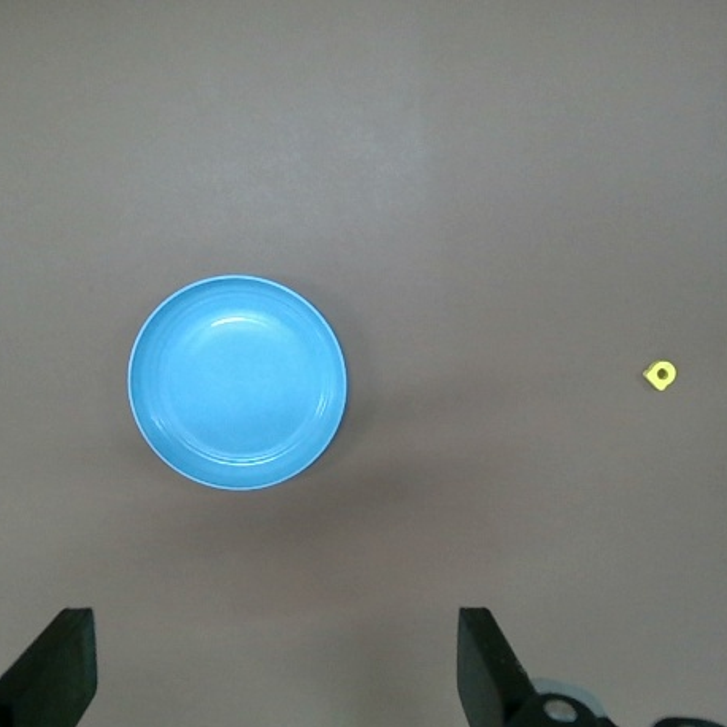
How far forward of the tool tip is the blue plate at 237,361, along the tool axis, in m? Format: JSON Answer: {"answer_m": 0.416}
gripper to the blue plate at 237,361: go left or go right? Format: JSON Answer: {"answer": "left"}
